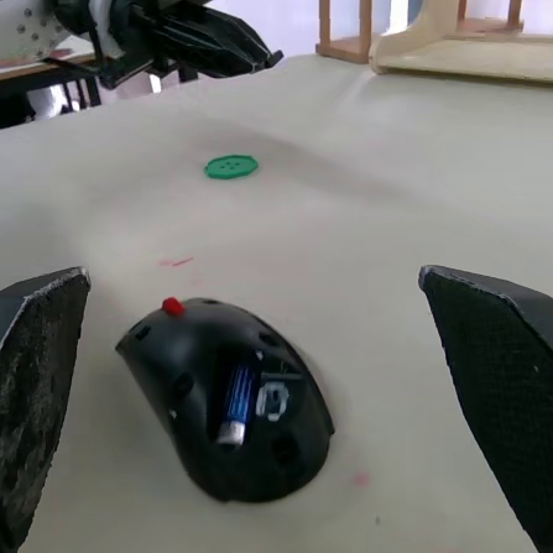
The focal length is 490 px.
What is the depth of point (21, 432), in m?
0.07
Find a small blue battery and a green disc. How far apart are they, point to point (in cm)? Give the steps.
Small blue battery: at (239, 389), depth ≈ 18.3 cm
Green disc: at (230, 166), depth ≈ 42.9 cm
Offset in the image plane ≈ 12.5 cm
Depth offset = 42.9 − 18.3 = 24.6 cm
Distance = √(offset in the image plane² + depth offset²) = √(12.5² + 24.6²) = 27.6 cm
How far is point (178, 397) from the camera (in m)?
0.18
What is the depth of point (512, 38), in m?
0.64
